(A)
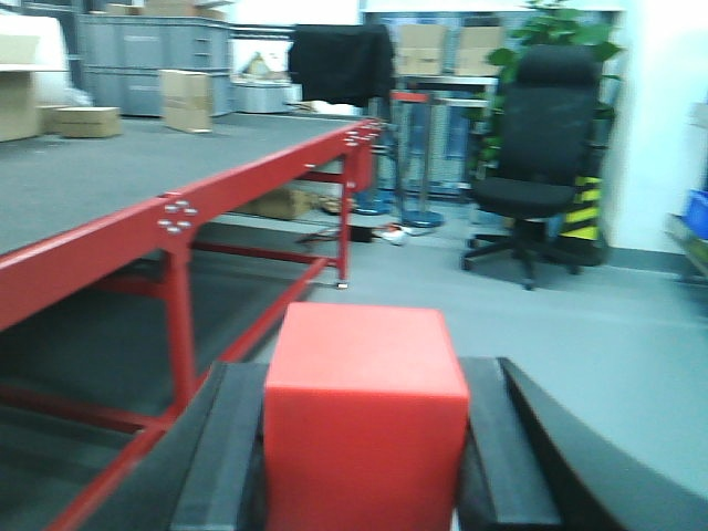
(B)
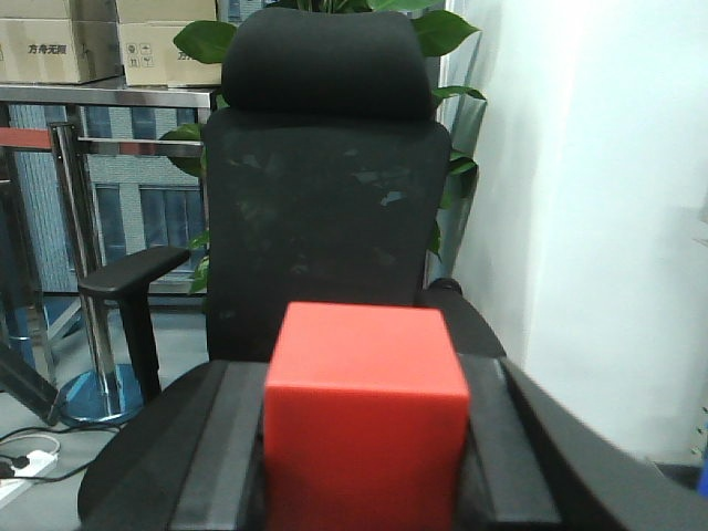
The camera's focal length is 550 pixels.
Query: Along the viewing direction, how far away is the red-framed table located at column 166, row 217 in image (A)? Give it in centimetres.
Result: 122 cm
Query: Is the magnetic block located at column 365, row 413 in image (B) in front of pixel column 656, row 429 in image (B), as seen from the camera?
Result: Yes
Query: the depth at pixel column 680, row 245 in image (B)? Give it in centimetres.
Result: 102 cm
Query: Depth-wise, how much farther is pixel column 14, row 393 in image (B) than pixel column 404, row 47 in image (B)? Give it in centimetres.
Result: 46 cm
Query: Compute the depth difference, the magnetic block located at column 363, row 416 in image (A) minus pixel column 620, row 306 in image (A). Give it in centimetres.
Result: -244 cm
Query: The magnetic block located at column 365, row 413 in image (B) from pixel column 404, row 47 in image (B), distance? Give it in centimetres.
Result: 97 cm
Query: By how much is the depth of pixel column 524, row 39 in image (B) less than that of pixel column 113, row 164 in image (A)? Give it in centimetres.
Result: 42 cm
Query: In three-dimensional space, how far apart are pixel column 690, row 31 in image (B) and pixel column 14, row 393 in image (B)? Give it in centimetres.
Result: 170 cm
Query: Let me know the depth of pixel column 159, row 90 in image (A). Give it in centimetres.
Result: 266 cm
